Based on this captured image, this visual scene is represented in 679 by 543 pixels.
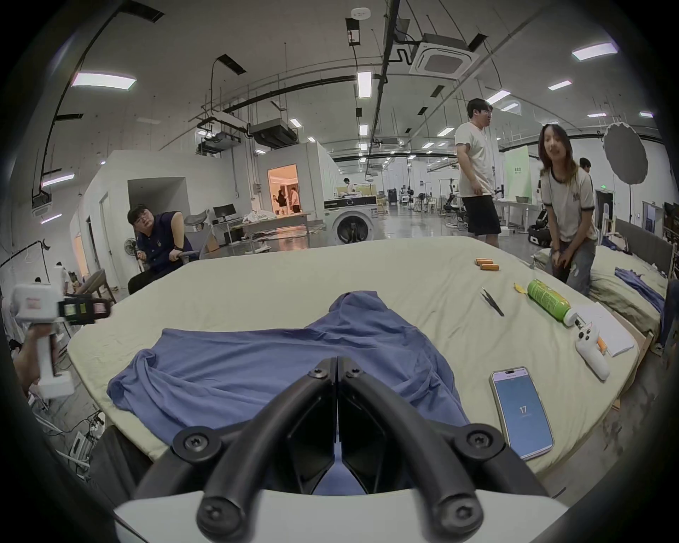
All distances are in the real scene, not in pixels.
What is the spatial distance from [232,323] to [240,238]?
6.369m

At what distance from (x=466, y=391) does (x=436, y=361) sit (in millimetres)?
70

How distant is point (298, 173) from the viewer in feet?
21.467

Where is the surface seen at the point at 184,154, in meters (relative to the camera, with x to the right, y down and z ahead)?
(-4.436, -3.341, 3.931)

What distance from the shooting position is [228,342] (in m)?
0.386

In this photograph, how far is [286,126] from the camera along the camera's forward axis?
16.973 ft

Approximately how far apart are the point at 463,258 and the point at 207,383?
0.923 metres

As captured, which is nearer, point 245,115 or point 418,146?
point 245,115

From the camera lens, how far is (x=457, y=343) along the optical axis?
12.54 inches

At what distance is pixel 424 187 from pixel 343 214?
272.61 inches

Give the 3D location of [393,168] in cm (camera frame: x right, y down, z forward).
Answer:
(223.5, -429.6, 745.7)

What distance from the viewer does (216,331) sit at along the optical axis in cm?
42.5

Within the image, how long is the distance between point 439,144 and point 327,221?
8299mm

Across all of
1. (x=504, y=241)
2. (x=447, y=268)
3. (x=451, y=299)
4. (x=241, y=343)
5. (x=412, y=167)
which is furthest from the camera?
(x=412, y=167)

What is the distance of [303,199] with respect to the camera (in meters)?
6.862

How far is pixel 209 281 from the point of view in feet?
2.665

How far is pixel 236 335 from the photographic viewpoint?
40.4 centimetres

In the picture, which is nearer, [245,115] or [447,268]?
[447,268]

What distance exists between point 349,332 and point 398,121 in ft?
32.232

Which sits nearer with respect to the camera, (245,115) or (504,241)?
(504,241)

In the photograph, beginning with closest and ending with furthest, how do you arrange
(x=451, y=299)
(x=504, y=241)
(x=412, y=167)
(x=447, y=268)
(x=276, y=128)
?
(x=451, y=299) < (x=447, y=268) < (x=504, y=241) < (x=276, y=128) < (x=412, y=167)

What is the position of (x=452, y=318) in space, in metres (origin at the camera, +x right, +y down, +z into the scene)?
(0.247, 0.102, 0.390)

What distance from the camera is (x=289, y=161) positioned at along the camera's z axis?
6.384 metres
